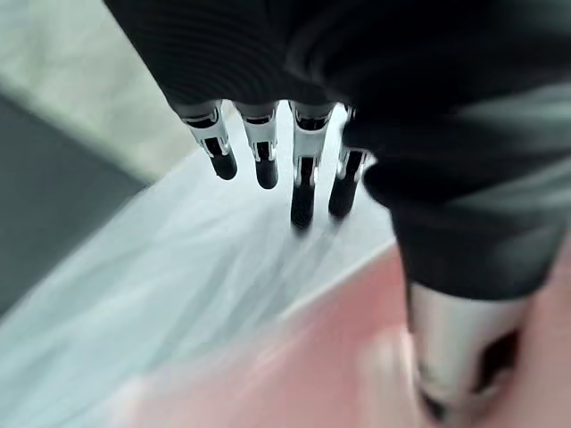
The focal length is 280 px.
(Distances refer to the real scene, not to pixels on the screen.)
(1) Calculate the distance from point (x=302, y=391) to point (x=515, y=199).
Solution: 125 millimetres or so.
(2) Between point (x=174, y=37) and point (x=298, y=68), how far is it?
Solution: About 29 millimetres, straight-line.
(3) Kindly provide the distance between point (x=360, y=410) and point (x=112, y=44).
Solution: Around 219 millimetres, point to point.
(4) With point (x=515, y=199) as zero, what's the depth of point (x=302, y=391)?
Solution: by 87 millimetres
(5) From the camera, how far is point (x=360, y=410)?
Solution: Point (x=360, y=410) sits about 124 millimetres away.
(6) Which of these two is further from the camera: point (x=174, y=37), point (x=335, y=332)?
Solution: Point (x=335, y=332), by depth.
